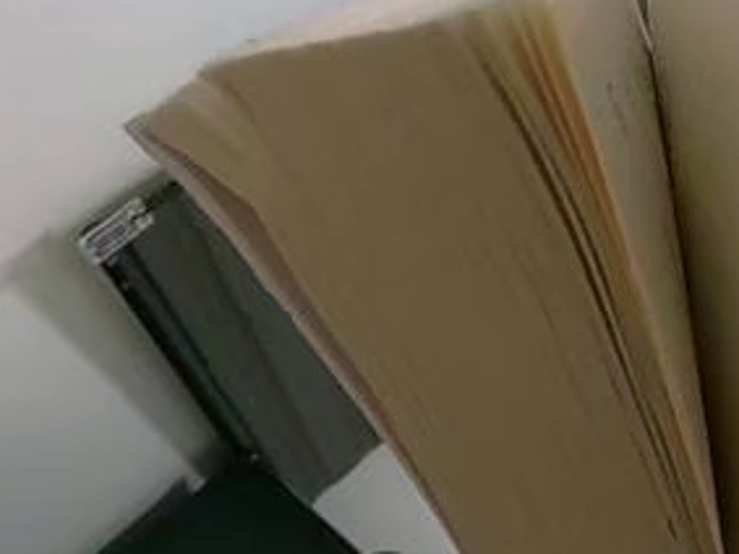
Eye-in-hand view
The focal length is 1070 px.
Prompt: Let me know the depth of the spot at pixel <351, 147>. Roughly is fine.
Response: 6 cm.

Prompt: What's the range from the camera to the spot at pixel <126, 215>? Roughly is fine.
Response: 121 cm.

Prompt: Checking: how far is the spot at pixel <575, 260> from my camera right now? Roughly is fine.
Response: 6 cm.

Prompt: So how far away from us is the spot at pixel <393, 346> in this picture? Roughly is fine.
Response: 6 cm.

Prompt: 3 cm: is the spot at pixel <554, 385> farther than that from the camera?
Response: Yes.

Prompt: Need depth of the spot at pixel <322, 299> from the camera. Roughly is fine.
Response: 7 cm.

